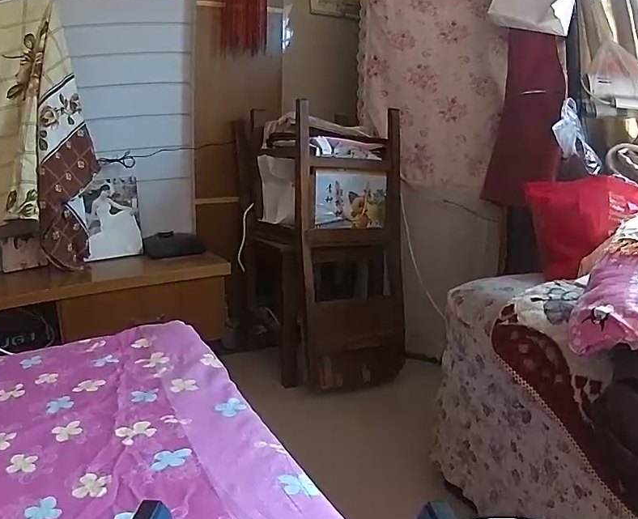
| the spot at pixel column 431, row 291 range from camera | 172.0 centimeters |
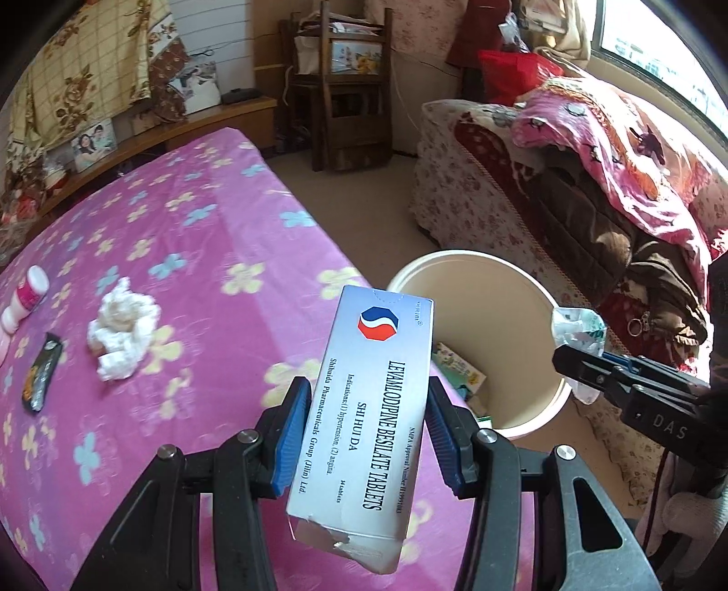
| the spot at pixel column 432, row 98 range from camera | 112.8 centimeters |
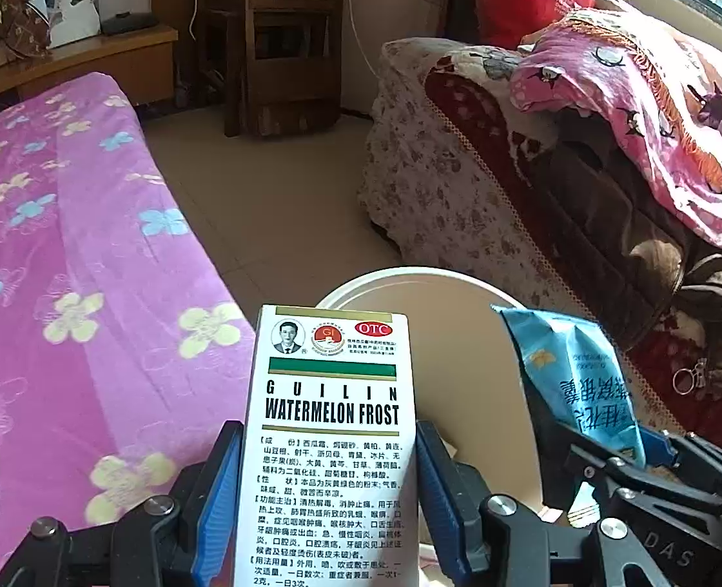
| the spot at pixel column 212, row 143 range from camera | 121.7 centimeters |
